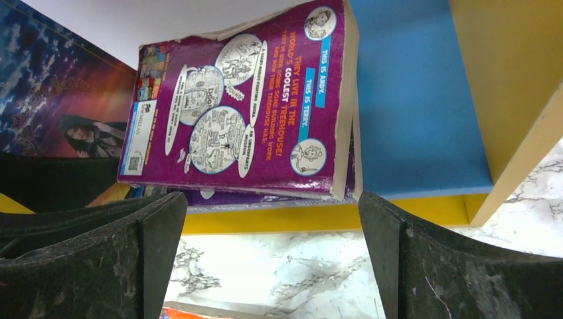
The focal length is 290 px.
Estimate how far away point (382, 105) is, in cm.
21.3
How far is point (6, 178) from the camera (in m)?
0.206
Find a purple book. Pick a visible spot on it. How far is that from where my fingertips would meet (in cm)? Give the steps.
Where the fingertips would meet: pixel (270, 197), depth ≈ 14.9 cm
Purple book: pixel (245, 103), depth ≈ 20.3 cm
Ahead = object depth - fingertip depth = 20.3 - 14.9 = 5.4 cm
Right of the fingertips ≈ -2.0 cm
Down from the fingertips ≈ -5.9 cm
Straight-line distance = √(ahead² + right² + down²) = √(5.4² + (-2.0)² + (-5.9)²) = 8.2 cm
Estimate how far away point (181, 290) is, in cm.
40.4
